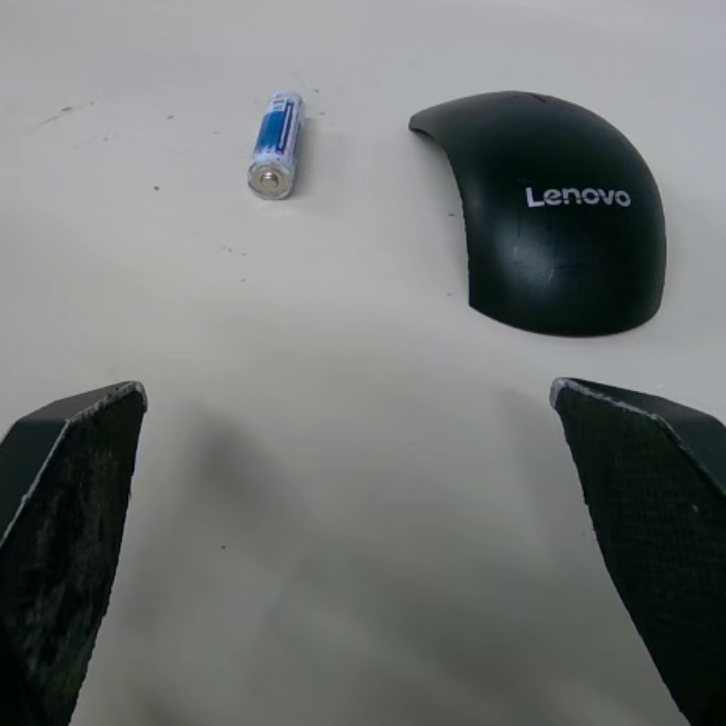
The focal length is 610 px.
the mouse cover width: 5.1 cm
depth of the mouse cover: 14.5 cm
